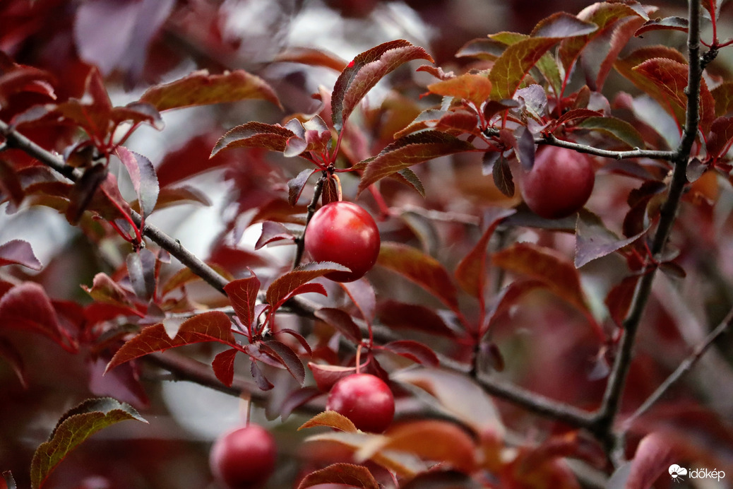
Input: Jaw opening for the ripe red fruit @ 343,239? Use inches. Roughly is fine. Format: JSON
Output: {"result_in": 1}
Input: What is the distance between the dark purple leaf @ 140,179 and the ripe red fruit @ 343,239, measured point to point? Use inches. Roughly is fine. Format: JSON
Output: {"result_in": 3}
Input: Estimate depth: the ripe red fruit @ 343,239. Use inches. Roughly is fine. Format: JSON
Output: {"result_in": 12}
